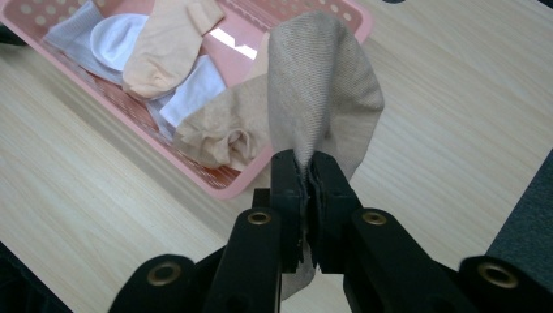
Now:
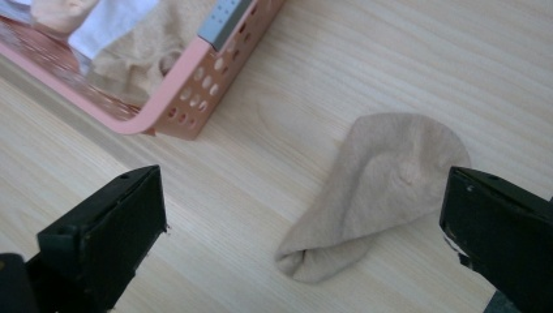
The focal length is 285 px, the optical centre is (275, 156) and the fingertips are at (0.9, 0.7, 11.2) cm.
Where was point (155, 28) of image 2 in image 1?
[224, 109]
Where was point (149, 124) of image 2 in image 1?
[235, 194]
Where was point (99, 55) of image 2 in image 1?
[182, 125]
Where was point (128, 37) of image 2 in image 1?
[201, 111]
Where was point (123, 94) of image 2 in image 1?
[199, 158]
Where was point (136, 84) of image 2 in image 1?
[206, 149]
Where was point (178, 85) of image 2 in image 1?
[260, 169]
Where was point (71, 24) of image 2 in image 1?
[155, 94]
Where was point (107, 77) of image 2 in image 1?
[189, 144]
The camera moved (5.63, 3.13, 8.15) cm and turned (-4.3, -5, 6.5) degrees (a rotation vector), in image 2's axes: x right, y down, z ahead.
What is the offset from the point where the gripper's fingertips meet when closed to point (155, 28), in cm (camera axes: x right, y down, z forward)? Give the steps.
Match in image 1: (224, 109)
Lens distortion: small
Without the rotation = (224, 109) rotated by (4.3, 5, -6.5) degrees = (243, 92)
Parallax in x = 243 - 155 = 88 px
Pixels from centre = 243 - 275 = -32 px
Depth = (focal length × move right - pixels from centre × move ahead) / parallax = (285 × 5.63 - (-32) × 8.15) / 88 = (1604.55 - (-260.8)) / 88 = 1865.35 / 88 = 21.2 cm
Right of the camera ≈ -9.0 cm
Down from the camera ≈ -9.6 cm
From the fingertips = (right, down, depth) - fingertips = (-9.0, -9.6, 21.2) - (0.9, 0.7, 11.2) = (-9.9, -10.3, 10.0) cm
Between the fingers? no
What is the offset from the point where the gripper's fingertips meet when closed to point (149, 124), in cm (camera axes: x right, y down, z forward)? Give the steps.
Match in image 1: (235, 194)
Lens distortion: small
Without the rotation = (235, 194) rotated by (4.3, 5, -6.5) degrees = (264, 175)
Parallax in x = 264 - 149 = 115 px
Pixels from centre = 264 - 275 = -11 px
Depth = (focal length × move right - pixels from centre × move ahead) / parallax = (285 × 5.63 - (-11) × 8.15) / 115 = (1604.55 - (-89.65)) / 115 = 1694.2 / 115 = 14.7 cm
Right of the camera = (x - centre x) × depth / focal length = (149 - 275) × 14.7 / 285 = -6.5 cm
Down from the camera = (y - centre y) × depth / focal length = (124 - 156) × 14.7 / 285 = -1.7 cm
From the fingertips = (right, down, depth) - fingertips = (-6.5, -1.7, 14.7) - (0.9, 0.7, 11.2) = (-7.4, -2.4, 3.5) cm
Between the fingers? no
